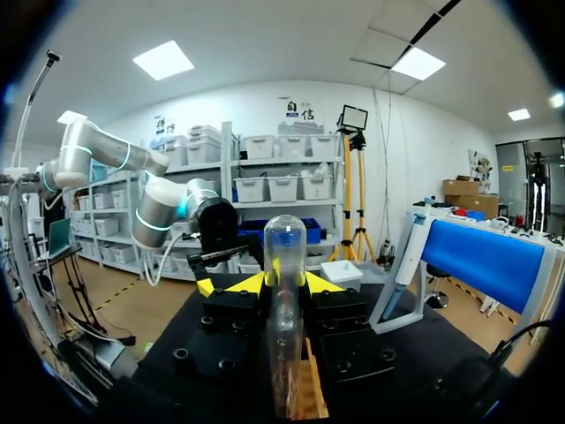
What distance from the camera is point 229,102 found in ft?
7.276

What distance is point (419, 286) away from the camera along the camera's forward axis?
12.01 inches

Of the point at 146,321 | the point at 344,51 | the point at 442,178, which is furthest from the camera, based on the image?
the point at 442,178

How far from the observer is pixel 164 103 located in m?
2.187

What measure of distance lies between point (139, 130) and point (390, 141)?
3980 mm

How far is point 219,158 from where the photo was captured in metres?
2.007

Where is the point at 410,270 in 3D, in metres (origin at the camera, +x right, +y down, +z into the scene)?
(0.197, 0.103, 0.236)

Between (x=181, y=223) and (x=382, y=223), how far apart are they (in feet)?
8.448

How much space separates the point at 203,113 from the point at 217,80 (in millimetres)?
517

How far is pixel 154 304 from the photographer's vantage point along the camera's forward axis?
1.359 m

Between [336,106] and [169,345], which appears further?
[336,106]

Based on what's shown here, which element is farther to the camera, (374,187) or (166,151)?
(374,187)

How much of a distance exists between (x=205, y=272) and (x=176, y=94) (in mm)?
3081

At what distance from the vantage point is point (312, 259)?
203.4 cm

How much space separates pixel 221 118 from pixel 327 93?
4.962 feet

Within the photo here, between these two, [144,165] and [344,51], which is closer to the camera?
[144,165]

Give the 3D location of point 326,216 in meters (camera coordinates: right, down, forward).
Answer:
(0.512, 0.139, 2.356)

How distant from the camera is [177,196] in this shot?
0.379m

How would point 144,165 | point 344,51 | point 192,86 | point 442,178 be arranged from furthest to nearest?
point 442,178, point 192,86, point 344,51, point 144,165

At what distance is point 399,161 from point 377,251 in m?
1.363

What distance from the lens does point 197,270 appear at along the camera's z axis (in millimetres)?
244

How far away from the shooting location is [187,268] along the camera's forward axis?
182.5cm

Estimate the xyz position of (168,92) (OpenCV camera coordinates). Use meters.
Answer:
(-1.789, -1.720, 2.006)
